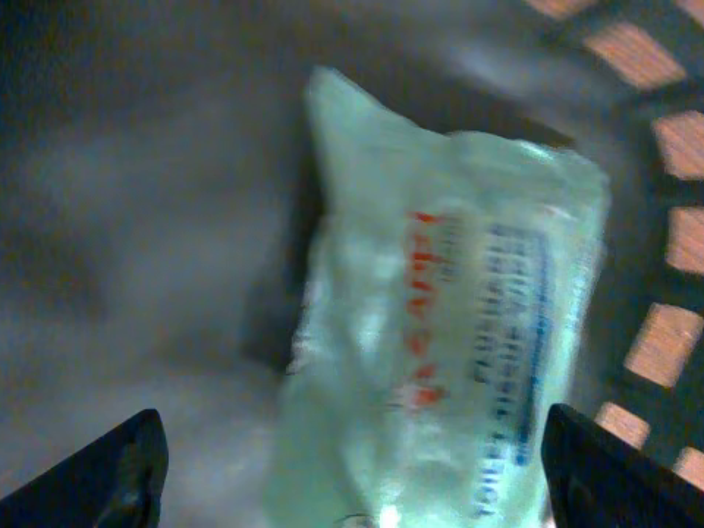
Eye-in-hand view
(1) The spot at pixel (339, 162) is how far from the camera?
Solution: 0.105 m
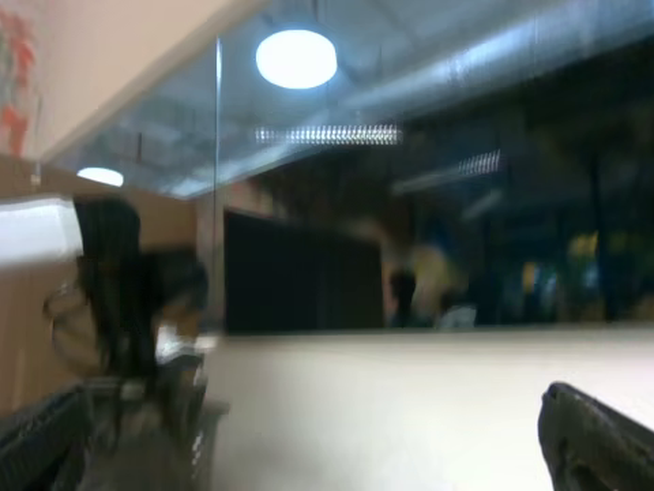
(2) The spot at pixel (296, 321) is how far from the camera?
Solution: 1.216 m
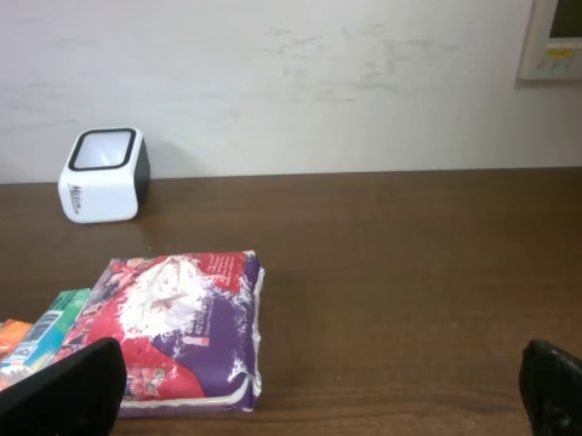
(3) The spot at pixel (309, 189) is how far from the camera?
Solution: 0.583 m
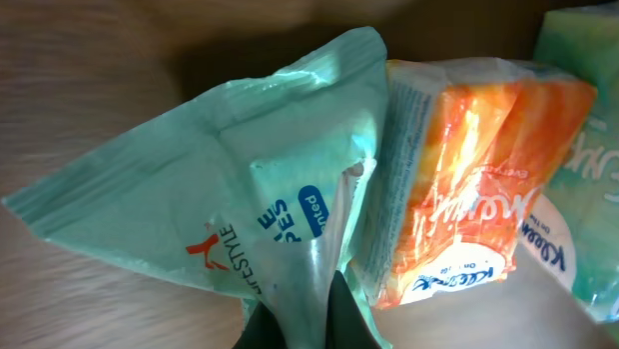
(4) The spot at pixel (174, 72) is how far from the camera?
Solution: 0.081 m
